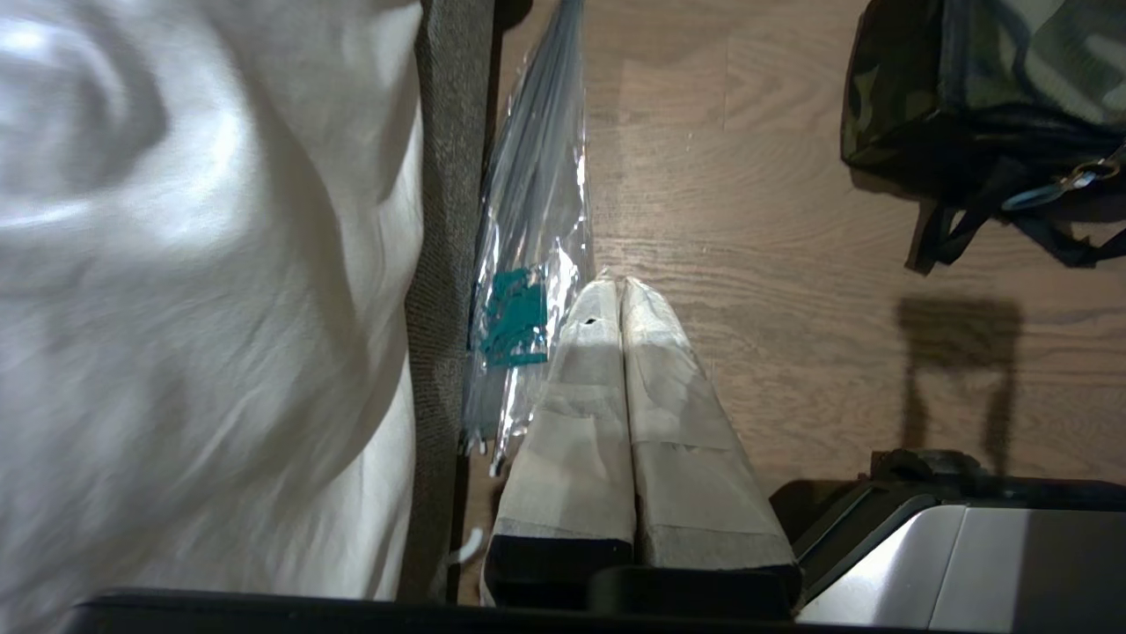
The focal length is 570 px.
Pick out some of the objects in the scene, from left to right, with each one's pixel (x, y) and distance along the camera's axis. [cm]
white bedding: [210, 224]; 14.9 cm
clear plastic bag: [535, 251]; 58.0 cm
camouflage bag: [983, 110]; 46.5 cm

